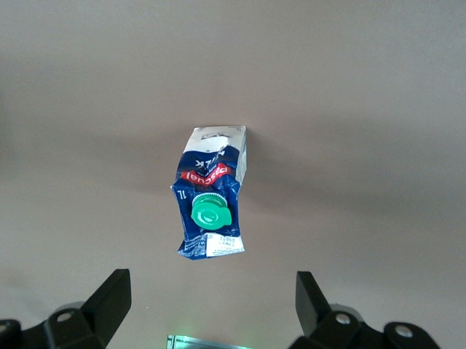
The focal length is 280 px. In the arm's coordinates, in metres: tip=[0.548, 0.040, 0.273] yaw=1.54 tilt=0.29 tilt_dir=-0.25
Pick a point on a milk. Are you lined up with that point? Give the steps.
Milk: pixel (211, 196)
Spot straight below the gripper: (226, 210)
Error right in the image ≈ -0.014 m
Error up in the image ≈ 0.008 m
Image right, in the arm's axes = (cos(yaw), sin(yaw)) = (cos(1.54), sin(1.54)) = (0.031, 1.000)
Image up, in the arm's axes = (-sin(yaw), cos(yaw)) = (-1.000, 0.031)
Move = error right * image right + error up * image up = -0.014 * (0.031, 1.000) + 0.008 * (-1.000, 0.031) = (-0.008, -0.014) m
New position = tip + move = (0.548, 0.040) + (-0.008, -0.014) = (0.540, 0.026) m
Length of the move = sqrt((-0.008)^2 + (-0.014)^2) = 0.016 m
Lined up (within 0.02 m)? 0.016 < 0.02, so yes
